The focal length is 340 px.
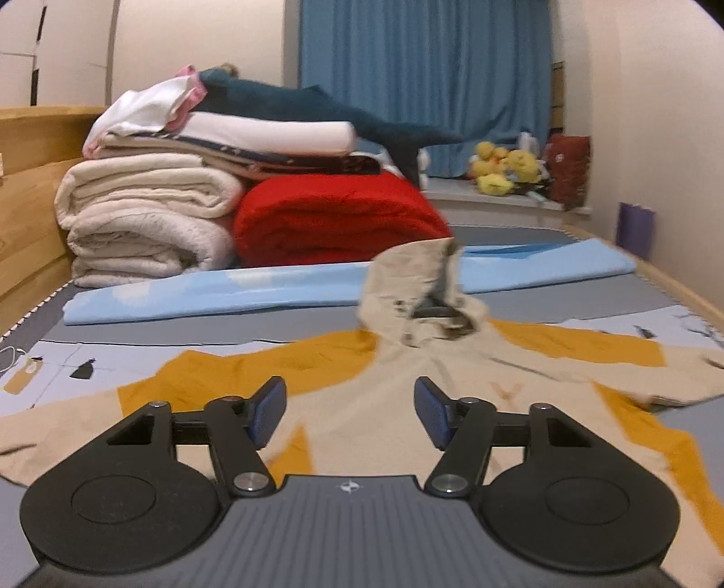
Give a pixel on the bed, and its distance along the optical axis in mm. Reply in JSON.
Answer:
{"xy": [588, 299], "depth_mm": 737}

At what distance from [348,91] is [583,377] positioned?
186.6cm

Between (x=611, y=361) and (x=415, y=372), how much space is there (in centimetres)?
39.0

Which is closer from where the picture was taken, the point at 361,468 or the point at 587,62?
the point at 361,468

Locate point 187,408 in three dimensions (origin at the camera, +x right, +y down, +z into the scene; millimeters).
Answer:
(-215, 137, 381)

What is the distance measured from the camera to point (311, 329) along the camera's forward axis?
24.67 inches

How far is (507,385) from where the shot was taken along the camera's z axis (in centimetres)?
46.3

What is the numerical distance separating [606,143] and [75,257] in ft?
7.427

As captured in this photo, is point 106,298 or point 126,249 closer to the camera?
point 106,298

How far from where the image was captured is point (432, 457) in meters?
0.348

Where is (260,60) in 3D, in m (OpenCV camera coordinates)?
(-0.360, -0.942, 1.017)

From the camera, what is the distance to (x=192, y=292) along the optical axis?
2.278 ft

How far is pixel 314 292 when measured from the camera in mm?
735

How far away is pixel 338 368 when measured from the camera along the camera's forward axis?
502 millimetres

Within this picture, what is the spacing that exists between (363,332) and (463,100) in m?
1.855

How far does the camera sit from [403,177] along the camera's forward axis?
3.246ft

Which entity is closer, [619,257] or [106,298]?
[106,298]

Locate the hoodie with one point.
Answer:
[407,407]

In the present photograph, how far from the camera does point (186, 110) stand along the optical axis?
756mm
